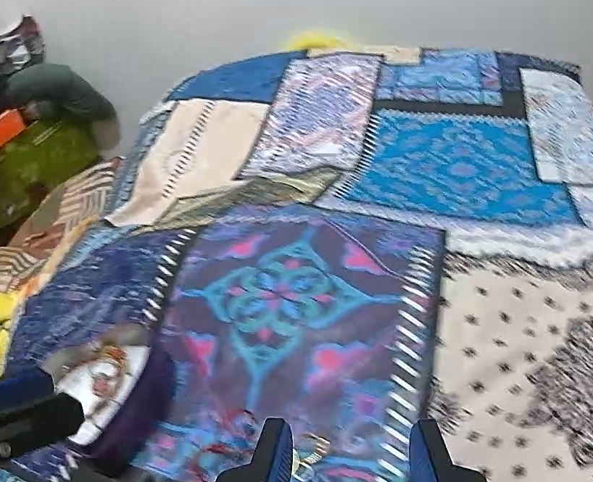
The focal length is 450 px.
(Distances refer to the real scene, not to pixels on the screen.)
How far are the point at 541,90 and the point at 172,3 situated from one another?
4.270 ft

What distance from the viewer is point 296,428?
24.1 cm

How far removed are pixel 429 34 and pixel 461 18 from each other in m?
0.116

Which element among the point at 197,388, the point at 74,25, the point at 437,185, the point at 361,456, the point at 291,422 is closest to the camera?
the point at 361,456

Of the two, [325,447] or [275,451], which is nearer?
[275,451]

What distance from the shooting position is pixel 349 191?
47.4 centimetres

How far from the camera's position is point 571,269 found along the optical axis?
0.284 m

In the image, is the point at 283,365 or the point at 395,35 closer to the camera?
the point at 283,365

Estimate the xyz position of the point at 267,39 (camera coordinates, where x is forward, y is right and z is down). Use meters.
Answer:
(1.422, -0.110, -0.692)

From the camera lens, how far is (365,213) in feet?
1.340

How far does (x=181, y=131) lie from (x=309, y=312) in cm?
51.6

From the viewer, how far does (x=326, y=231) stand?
0.353 meters

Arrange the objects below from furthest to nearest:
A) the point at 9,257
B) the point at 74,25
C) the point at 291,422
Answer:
the point at 74,25 → the point at 9,257 → the point at 291,422

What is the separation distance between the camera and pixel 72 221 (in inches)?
41.09

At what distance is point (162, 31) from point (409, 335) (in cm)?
158.1

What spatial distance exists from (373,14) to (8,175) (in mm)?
1379

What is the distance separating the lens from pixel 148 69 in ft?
5.186

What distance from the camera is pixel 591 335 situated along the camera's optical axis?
0.645ft

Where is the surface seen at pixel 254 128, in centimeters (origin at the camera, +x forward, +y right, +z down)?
(69.8, -6.8, -18.0)

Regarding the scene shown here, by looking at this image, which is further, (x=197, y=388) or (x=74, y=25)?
(x=74, y=25)

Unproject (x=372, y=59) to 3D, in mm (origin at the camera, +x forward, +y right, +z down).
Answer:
(737, 123, -325)

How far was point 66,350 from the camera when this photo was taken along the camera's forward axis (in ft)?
0.955

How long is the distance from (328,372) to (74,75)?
1.716 meters
